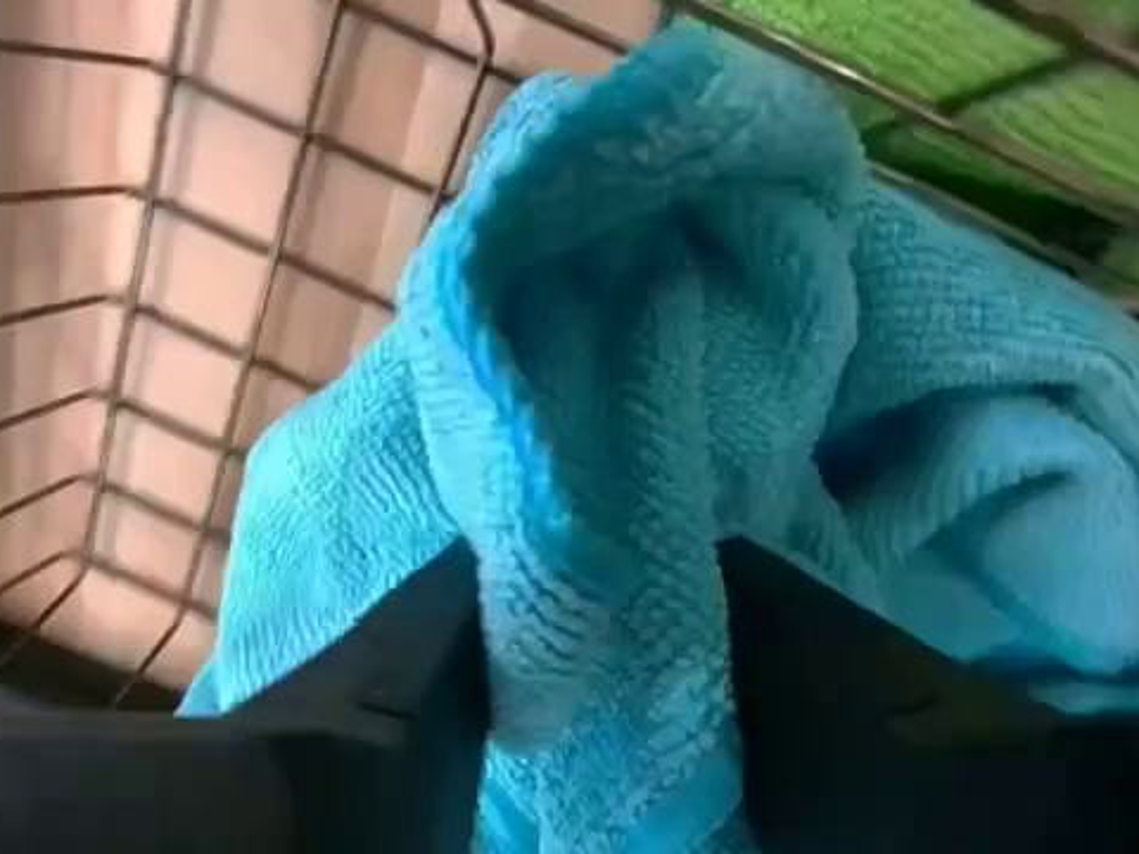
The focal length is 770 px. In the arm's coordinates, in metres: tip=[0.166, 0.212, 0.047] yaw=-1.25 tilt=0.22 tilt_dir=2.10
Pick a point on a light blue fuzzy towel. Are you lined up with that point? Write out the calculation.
Light blue fuzzy towel: at (724, 478)
Spot straight below the gripper: (610, 567)
Gap right in the picture: about 0.014 m
Gap up in the picture: about 0.021 m
Picture right, in the arm's axes = (cos(yaw), sin(yaw)) = (cos(-1.25), sin(-1.25)) = (0.315, -0.949)
Picture up, in the arm's axes = (-sin(yaw), cos(yaw)) = (0.949, 0.315)
Move = gap right * picture right + gap up * picture up = 0.014 * (0.315, -0.949) + 0.021 * (0.949, 0.315) = (0.024, -0.007) m
Target = tip + move = (0.166, 0.212) + (0.024, -0.007) = (0.190, 0.205) m
Distance to move = sqrt(0.024^2 + (-0.007)^2) = 0.025 m
Lined up (within 0.02 m)? 0.025 >= 0.02, so no
